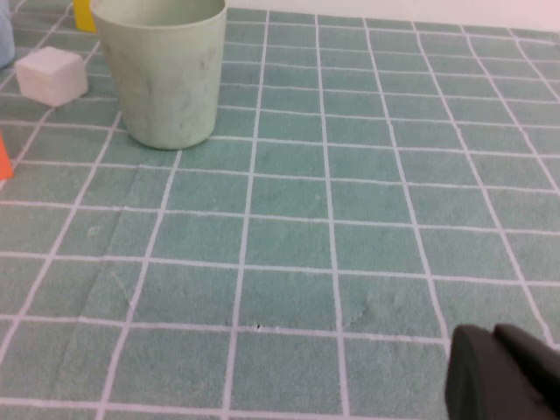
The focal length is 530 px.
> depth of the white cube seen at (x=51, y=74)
approximately 0.373 m
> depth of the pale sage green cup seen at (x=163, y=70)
approximately 0.307 m
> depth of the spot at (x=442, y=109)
approximately 0.422 m
